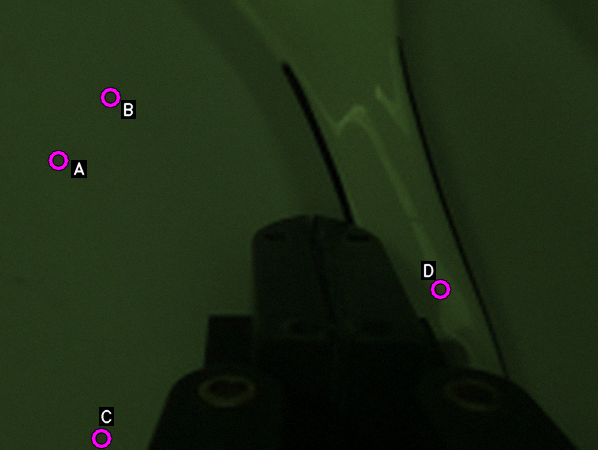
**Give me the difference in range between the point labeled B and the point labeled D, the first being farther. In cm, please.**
~2.6 cm

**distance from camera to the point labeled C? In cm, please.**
~10.8 cm

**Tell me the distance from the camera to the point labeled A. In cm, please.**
~12.0 cm

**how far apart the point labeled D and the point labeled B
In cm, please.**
~6.5 cm

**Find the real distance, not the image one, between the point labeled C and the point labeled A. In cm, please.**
~4.7 cm

